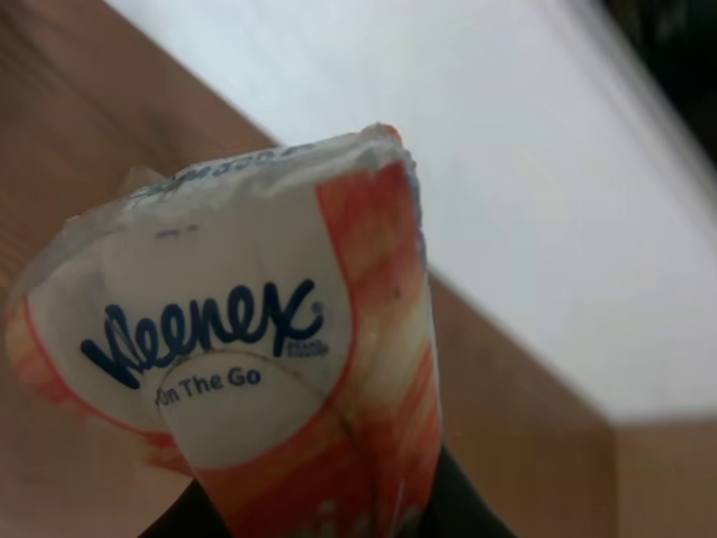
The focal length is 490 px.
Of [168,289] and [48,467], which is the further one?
[48,467]

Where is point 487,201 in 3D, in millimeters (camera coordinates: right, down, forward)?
(171, -91, 663)

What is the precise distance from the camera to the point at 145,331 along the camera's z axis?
0.061 m

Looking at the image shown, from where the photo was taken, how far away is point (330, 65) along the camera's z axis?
54.8cm

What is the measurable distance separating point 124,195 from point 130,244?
1.642 ft

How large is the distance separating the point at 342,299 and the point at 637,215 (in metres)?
0.672

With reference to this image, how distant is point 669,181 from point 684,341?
0.362 metres

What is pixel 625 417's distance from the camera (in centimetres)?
107.9

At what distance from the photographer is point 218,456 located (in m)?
0.062

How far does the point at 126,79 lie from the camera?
0.545 metres

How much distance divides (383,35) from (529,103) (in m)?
0.174

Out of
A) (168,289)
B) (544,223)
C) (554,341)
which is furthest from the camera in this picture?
(554,341)

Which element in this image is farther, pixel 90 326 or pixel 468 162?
pixel 468 162

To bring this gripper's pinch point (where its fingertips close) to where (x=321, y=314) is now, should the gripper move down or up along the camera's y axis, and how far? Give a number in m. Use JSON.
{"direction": "up", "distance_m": 0.028}

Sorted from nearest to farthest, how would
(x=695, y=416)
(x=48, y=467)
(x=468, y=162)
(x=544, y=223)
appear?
(x=48, y=467) → (x=468, y=162) → (x=544, y=223) → (x=695, y=416)

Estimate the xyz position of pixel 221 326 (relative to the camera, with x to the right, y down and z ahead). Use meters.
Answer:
(-0.017, 0.007, 0.059)

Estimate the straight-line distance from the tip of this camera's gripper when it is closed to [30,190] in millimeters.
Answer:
476

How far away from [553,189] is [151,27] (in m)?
0.526

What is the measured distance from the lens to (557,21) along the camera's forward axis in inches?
18.33

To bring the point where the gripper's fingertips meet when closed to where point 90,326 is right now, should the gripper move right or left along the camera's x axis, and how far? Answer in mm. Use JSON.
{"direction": "left", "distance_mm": 28}

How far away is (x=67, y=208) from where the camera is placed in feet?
1.509

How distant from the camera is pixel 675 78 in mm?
534

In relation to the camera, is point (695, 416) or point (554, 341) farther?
point (695, 416)

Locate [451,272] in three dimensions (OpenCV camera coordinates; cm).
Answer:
(15.1, 0.6, 80.6)

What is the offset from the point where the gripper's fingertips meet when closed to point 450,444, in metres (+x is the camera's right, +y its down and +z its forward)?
(0.142, 0.225, 0.629)

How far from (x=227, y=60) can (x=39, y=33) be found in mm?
201

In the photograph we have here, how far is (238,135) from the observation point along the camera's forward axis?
630 mm
